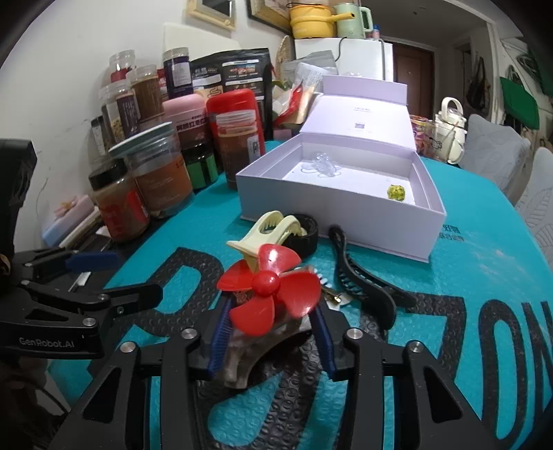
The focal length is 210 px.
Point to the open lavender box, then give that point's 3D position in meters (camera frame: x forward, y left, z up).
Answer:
(332, 211), at (0.199, -0.058, 0.024)

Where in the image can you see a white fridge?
(359,59)

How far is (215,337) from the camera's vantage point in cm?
7.6

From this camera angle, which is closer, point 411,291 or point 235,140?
point 411,291

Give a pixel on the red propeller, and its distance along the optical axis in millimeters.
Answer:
(271, 287), 100 millimeters

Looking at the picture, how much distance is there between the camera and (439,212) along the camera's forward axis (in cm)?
14.6

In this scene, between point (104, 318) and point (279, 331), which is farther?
point (279, 331)

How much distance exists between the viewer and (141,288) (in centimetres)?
11.6

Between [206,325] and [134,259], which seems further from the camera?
[134,259]

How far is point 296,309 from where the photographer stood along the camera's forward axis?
94 mm

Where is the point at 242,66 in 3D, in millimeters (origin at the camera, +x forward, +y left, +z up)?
(379, 68, 396)

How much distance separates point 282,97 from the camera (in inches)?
18.32

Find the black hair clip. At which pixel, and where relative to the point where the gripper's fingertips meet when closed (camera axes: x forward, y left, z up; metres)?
(363, 280), offset (0.016, -0.067, 0.003)

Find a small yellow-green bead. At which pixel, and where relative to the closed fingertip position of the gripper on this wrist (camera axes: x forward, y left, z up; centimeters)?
(396,191), offset (11.5, -16.4, 9.6)

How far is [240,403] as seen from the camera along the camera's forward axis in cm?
10.3

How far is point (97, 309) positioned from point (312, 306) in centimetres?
11.1

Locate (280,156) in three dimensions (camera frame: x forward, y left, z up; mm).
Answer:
(314, -13, 124)

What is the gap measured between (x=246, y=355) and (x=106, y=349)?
0.129 meters

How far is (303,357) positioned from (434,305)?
0.123 m

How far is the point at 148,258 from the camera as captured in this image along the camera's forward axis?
21.8cm

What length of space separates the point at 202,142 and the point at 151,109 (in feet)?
0.371

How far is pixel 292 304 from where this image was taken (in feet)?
0.316
